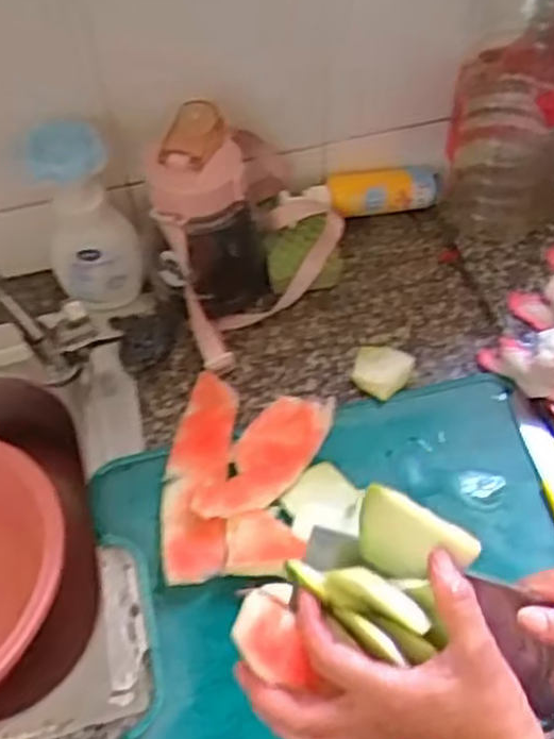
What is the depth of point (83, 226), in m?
0.676
